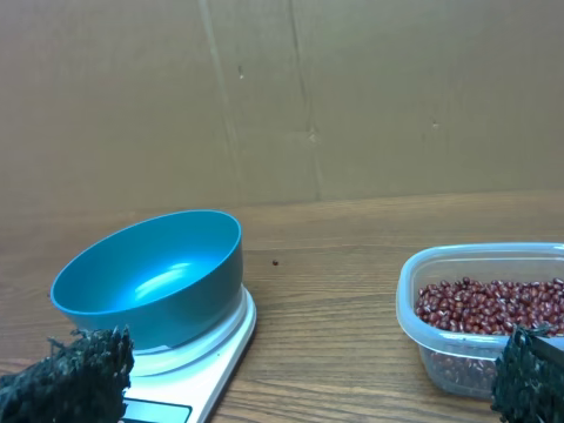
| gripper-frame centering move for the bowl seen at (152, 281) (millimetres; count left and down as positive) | [+182, +168] |
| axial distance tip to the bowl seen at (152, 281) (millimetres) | 265 |
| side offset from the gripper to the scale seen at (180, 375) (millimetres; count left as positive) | +116 |
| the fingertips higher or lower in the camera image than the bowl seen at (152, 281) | lower |
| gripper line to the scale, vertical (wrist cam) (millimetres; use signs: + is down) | +183 |
